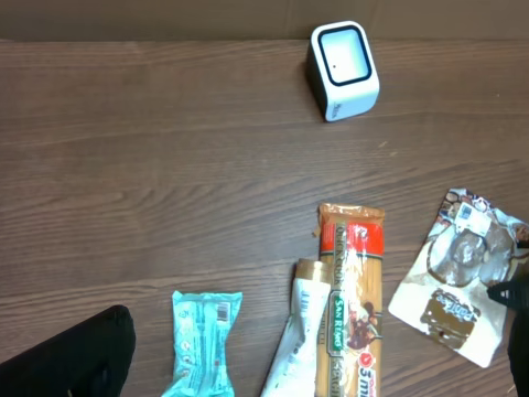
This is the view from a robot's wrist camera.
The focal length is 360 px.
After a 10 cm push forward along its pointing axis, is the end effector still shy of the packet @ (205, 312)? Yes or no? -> yes
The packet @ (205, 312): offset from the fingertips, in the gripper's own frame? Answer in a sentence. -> Move 13.3 cm left, 24.2 cm down and 25.8 cm forward.
